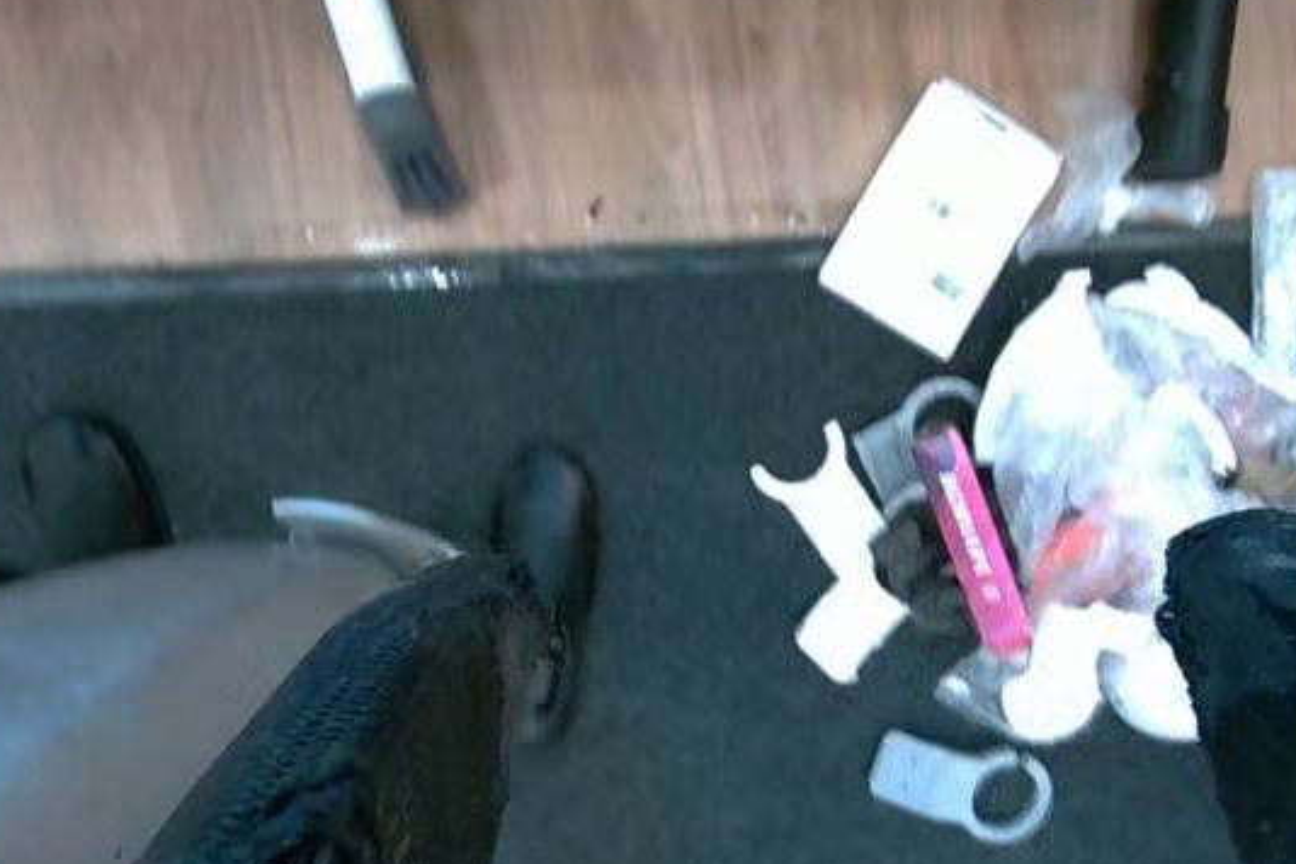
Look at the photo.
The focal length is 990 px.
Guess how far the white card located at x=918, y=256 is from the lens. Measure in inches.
24.9 inches.
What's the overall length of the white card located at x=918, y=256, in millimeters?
153 millimeters end to end.
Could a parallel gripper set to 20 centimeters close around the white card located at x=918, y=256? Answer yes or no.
Yes.
